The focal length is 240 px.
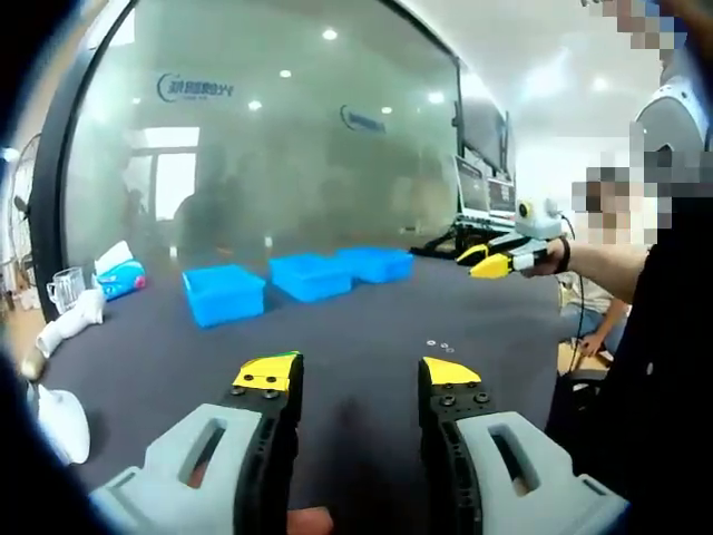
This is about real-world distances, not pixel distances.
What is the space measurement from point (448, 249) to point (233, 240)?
0.736 metres

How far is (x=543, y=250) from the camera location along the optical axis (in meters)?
0.268

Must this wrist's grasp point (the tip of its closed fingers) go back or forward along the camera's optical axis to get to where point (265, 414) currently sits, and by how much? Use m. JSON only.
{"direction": "back", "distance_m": 0.065}

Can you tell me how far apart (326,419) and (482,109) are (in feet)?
3.705

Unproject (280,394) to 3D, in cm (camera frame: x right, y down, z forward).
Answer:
(-3.1, 4.9, 7.2)

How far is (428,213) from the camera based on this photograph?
123.0 centimetres

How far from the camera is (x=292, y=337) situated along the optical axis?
0.911 ft

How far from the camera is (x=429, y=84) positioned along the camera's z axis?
1.089 metres

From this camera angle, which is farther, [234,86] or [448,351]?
[234,86]

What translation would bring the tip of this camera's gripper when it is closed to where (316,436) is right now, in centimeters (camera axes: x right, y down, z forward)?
(-3.1, 7.7, 0.8)

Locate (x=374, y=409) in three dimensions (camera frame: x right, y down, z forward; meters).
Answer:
(0.009, 0.122, 0.164)

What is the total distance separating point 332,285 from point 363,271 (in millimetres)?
121

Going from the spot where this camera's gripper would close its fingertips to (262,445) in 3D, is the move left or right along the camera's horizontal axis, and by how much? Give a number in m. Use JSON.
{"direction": "left", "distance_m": 0.025}

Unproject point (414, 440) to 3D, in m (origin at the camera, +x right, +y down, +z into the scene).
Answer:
(0.036, 0.130, 0.129)

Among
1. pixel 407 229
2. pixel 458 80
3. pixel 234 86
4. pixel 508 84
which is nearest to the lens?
pixel 234 86

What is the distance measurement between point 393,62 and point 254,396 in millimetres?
1313

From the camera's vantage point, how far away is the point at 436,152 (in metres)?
1.210

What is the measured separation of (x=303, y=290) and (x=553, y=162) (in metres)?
2.866

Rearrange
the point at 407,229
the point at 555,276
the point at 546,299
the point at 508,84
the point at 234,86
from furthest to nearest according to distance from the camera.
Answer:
the point at 508,84 → the point at 407,229 → the point at 555,276 → the point at 234,86 → the point at 546,299

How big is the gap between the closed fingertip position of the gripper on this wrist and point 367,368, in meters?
0.115

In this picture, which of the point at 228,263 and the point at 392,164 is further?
the point at 392,164

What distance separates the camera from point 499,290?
1.505 feet

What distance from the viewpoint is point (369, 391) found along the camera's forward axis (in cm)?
18.6

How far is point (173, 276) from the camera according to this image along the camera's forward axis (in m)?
0.469

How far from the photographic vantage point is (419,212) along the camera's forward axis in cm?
116.6

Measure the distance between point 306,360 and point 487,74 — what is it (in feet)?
10.515

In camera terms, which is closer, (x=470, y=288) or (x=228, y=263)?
(x=470, y=288)
